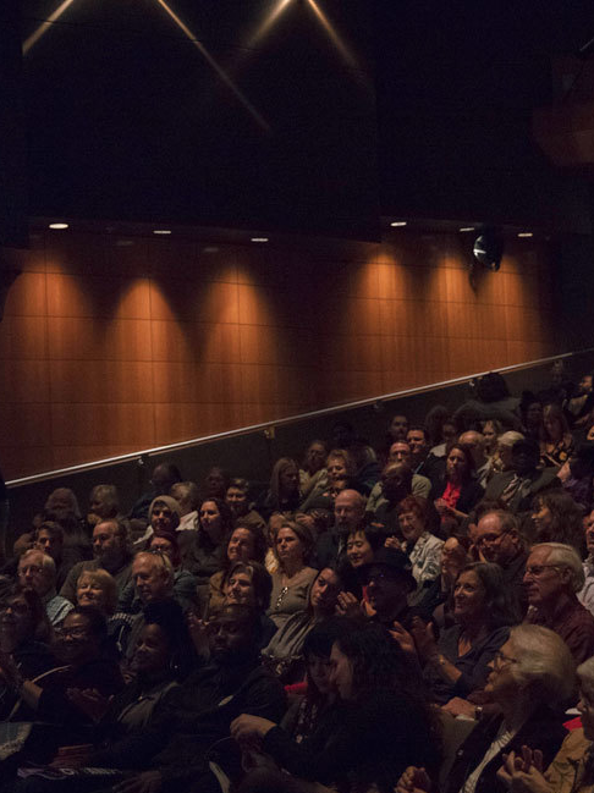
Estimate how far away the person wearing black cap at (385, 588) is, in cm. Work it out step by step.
Endpoints: (396, 549), (387, 629)
Actual span ≈ 24.8 cm
Span in the image = √((396 - 387)² + (629 - 549)²) = 81 px
Focal length ≈ 1500 px
Depth = focal length × actual span / span in the image = 1500 × 24.8 / 81 = 459.3 cm
